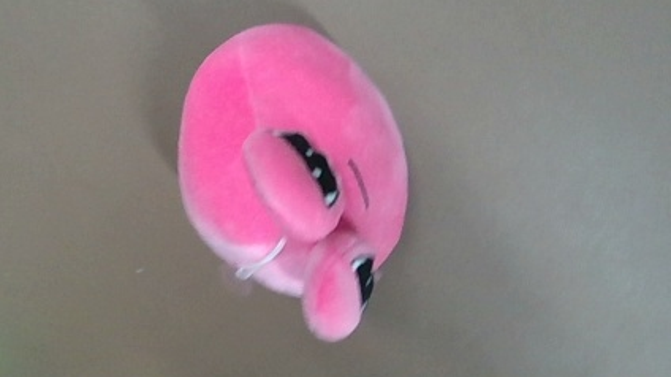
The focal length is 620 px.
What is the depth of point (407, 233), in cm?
51.4
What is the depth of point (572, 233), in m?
0.504
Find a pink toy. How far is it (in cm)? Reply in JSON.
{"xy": [293, 163], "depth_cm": 31.5}
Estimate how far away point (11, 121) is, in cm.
50.2
